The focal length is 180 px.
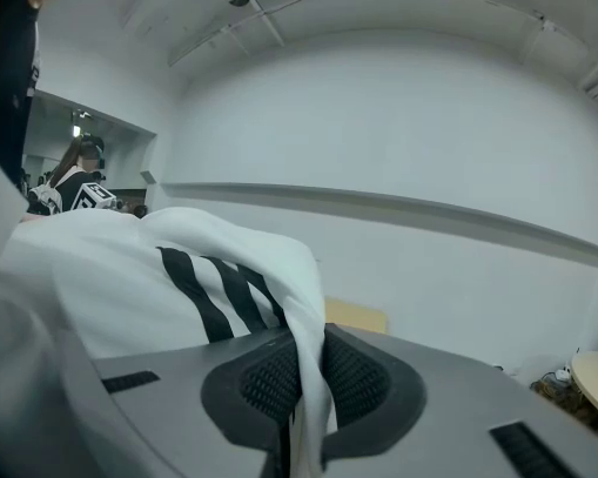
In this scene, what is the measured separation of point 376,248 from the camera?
1.12 metres

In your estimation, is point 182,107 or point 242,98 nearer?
point 242,98

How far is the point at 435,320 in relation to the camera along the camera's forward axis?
93.8 cm

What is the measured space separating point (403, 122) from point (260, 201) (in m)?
1.24

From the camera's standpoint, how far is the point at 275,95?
4.264 feet

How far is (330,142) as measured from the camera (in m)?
1.10

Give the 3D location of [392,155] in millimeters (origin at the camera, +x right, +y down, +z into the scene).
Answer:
(563, -515, 927)

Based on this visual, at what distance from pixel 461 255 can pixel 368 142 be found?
0.96m

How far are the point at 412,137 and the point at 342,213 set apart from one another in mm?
683

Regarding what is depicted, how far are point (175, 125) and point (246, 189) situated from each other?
1.75 metres

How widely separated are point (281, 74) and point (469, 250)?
82.25 inches

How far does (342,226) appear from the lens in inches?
47.83

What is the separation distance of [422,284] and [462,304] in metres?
0.33

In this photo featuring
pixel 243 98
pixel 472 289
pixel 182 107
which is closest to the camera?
pixel 472 289

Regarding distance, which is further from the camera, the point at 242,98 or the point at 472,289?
the point at 242,98

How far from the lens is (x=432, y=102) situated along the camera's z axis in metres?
0.79

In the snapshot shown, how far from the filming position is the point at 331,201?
1.24 meters

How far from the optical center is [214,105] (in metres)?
1.65

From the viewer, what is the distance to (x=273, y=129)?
129.8 cm

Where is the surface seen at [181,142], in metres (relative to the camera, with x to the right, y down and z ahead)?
(-1.494, -1.178, 1.891)

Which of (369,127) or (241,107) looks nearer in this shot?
(369,127)

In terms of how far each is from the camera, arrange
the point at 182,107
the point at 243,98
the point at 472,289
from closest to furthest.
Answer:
1. the point at 472,289
2. the point at 243,98
3. the point at 182,107

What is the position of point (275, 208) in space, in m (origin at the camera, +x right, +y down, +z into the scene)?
(-0.194, -0.249, 1.447)
